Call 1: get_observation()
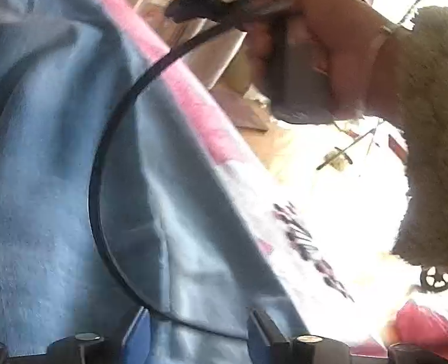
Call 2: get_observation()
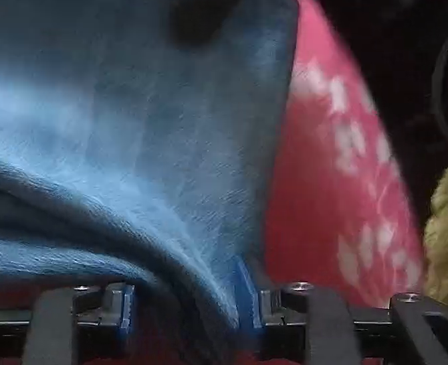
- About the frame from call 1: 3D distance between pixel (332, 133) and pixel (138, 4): 126.8 centimetres.
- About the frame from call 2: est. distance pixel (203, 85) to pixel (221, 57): 1.7 centimetres.
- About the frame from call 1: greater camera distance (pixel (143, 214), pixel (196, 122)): Pixel (196, 122).
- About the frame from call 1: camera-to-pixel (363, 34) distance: 22.7 centimetres.
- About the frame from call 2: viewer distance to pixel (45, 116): 15.6 centimetres.
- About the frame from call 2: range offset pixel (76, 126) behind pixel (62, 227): 2.8 centimetres.
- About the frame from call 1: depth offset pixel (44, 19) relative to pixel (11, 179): 12.6 centimetres.
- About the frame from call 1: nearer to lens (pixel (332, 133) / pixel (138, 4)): Pixel (138, 4).
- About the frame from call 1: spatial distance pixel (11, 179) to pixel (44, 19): 19.6 centimetres.
